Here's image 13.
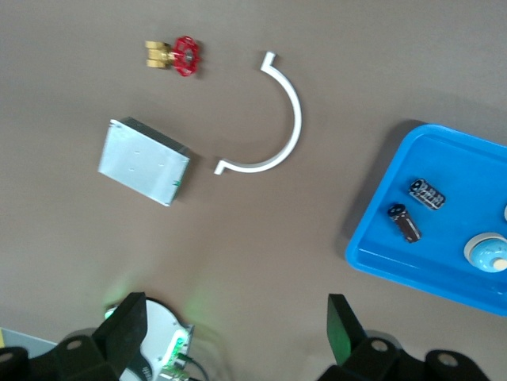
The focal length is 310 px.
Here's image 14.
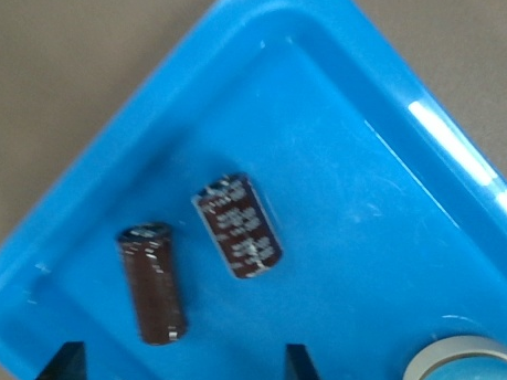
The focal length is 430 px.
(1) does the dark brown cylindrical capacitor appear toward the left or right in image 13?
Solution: Right.
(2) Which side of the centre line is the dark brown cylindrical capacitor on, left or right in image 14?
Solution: Left.
